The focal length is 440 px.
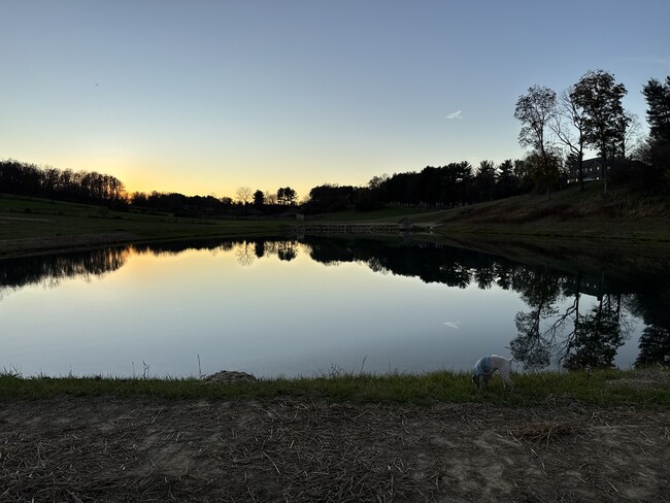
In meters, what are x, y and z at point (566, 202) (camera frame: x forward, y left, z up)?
(57.88, -30.68, 6.49)

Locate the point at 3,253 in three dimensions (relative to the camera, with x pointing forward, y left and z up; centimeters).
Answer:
(3688, 2800, -13)

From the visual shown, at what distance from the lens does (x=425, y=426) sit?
575cm

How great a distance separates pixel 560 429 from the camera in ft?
17.9

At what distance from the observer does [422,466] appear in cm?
473

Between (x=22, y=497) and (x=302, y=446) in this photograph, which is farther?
(x=302, y=446)

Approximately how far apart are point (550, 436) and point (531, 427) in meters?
0.26

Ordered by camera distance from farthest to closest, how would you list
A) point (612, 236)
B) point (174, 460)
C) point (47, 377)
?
point (612, 236) > point (47, 377) > point (174, 460)

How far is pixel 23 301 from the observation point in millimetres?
19234

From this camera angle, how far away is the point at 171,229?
74375 millimetres

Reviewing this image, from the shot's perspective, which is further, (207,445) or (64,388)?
(64,388)

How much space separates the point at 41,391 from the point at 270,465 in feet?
15.5

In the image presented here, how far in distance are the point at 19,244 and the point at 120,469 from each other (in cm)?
4427

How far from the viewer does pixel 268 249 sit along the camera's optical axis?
174ft

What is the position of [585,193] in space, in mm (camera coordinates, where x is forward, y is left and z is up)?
(56906, -32723, 7593)

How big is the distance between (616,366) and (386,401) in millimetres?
7548

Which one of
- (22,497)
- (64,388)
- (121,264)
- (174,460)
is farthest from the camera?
(121,264)

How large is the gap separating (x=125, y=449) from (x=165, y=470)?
80 centimetres

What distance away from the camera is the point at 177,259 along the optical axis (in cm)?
3969

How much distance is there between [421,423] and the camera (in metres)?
5.85

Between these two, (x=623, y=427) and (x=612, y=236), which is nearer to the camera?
(x=623, y=427)

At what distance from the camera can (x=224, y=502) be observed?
13.5 ft

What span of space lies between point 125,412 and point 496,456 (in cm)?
504
